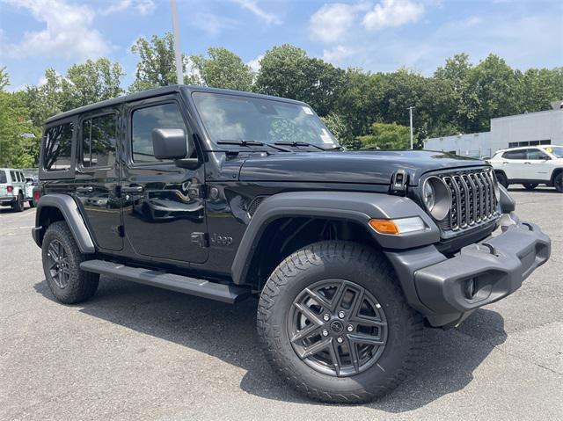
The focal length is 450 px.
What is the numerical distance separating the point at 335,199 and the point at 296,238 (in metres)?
0.63

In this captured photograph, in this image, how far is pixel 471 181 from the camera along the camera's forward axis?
2.85 m

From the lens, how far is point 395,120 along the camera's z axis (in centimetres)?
5634

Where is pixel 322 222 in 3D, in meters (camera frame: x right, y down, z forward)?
(0.26, 0.08, 2.86)

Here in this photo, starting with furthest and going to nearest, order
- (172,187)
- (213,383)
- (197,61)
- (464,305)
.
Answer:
1. (197,61)
2. (172,187)
3. (213,383)
4. (464,305)

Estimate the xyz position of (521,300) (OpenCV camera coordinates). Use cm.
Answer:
(222, 83, 415)

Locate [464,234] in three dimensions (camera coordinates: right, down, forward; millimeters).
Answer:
(1096, 142, 2672)

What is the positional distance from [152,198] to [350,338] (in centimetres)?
192

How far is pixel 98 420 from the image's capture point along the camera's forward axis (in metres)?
2.47

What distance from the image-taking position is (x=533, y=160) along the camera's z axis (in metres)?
14.8

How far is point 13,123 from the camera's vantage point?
79.3 ft

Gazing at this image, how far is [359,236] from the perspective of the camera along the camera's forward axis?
2.76m

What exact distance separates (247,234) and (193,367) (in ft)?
3.47

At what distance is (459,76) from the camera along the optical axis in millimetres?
73125

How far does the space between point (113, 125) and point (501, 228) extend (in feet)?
10.8

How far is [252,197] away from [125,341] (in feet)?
5.57

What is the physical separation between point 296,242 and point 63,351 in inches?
79.8

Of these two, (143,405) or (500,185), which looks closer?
(143,405)

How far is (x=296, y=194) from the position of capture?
262cm

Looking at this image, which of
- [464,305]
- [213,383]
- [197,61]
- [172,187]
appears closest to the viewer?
[464,305]

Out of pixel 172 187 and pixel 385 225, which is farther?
pixel 172 187

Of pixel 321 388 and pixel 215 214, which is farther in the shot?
pixel 215 214

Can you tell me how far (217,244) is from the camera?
315 centimetres
